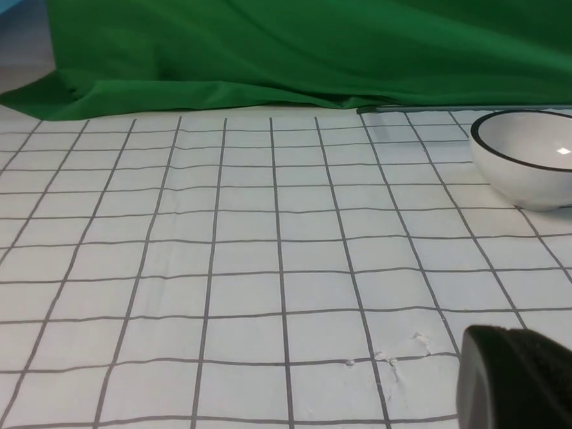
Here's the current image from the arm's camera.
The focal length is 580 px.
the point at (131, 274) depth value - 387 millimeters
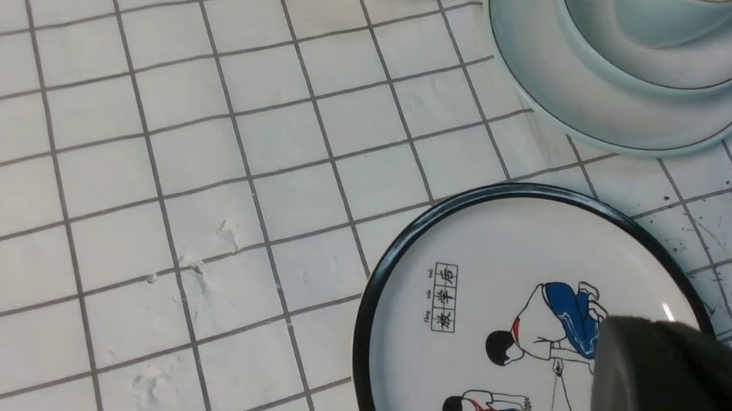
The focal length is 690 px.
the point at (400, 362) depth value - 356 millimeters
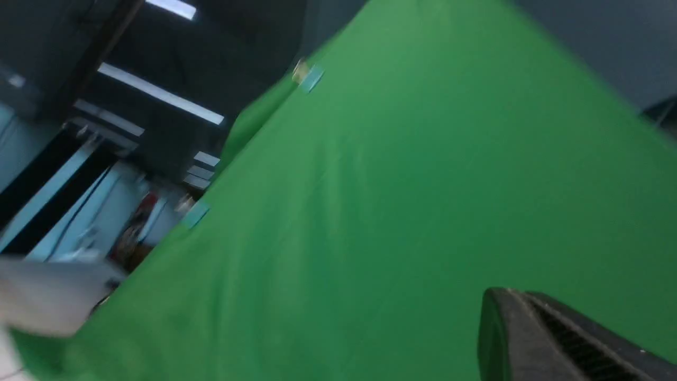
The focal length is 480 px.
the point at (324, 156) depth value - 703 millimeters
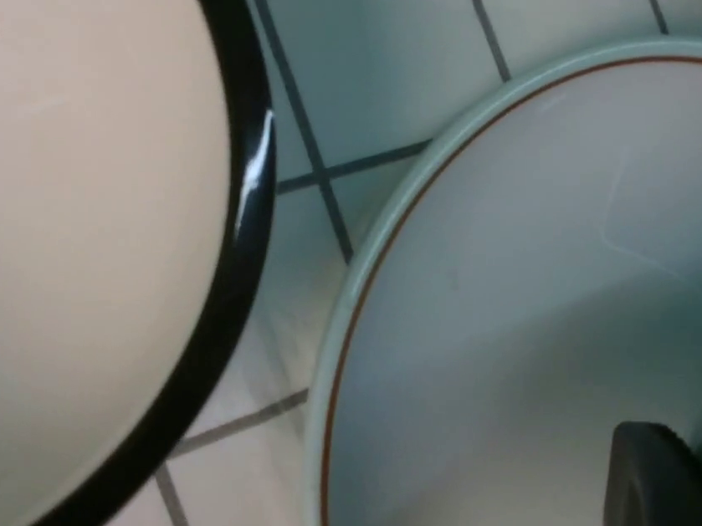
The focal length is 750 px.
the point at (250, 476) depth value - 133 millimeters
